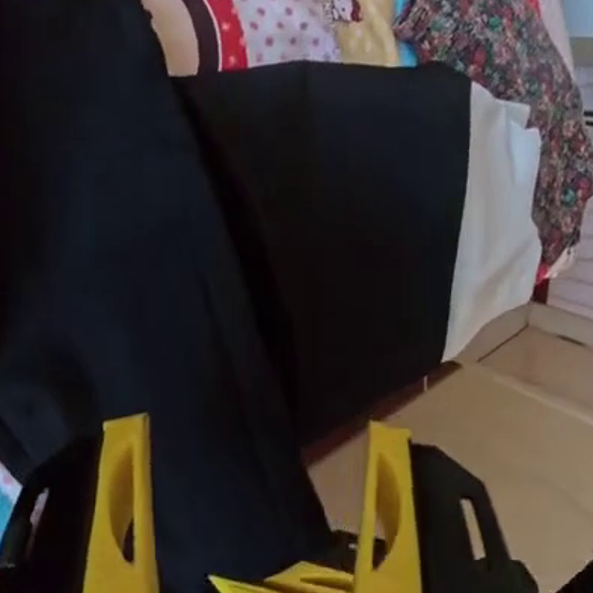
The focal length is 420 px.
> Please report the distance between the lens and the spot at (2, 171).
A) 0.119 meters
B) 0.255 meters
B) 0.255 meters
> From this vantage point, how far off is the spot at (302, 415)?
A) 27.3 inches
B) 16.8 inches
B) 16.8 inches
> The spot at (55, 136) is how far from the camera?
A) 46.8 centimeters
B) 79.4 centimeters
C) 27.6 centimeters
C) 27.6 centimeters
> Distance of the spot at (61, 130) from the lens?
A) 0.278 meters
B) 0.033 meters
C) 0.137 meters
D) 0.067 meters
A) 0.278 meters
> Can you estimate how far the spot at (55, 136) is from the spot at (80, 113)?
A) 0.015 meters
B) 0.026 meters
B) 0.026 meters
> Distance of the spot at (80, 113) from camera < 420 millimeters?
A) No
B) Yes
B) Yes
